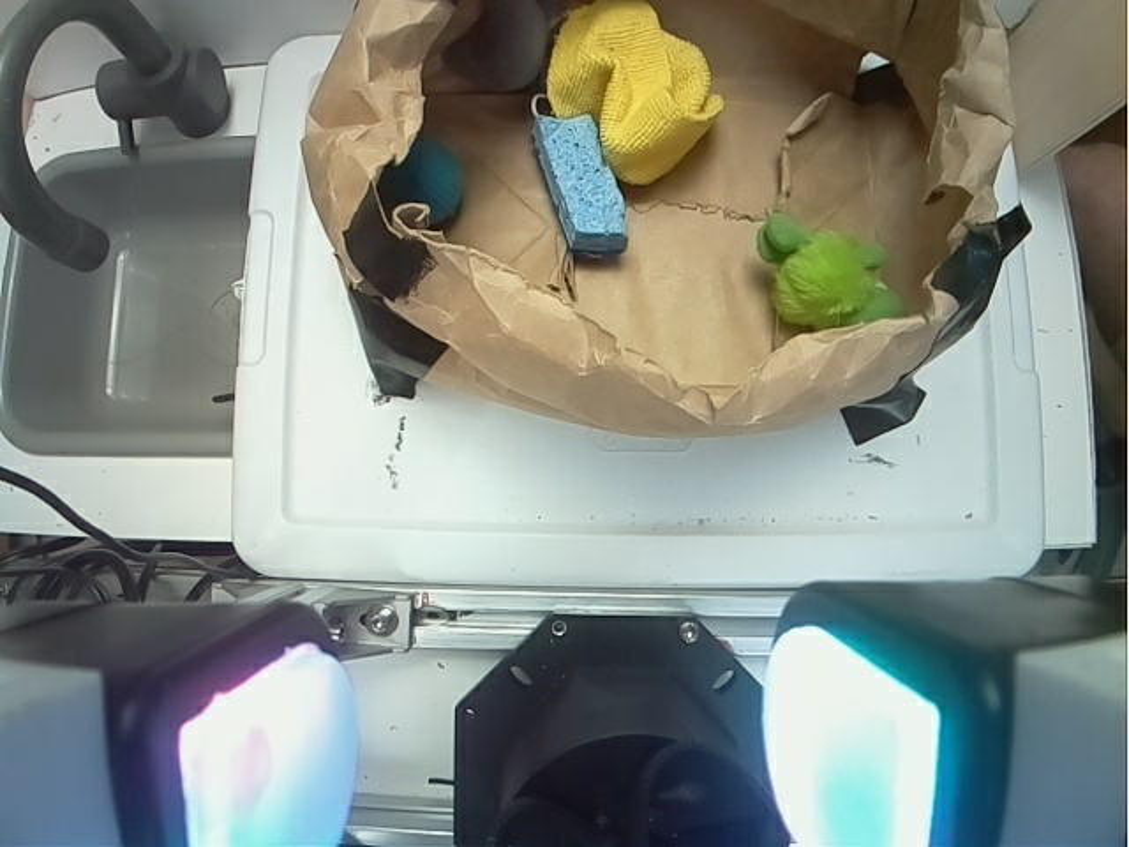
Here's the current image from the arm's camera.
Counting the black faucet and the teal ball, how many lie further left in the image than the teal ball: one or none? One.
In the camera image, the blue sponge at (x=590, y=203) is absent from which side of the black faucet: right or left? Left.
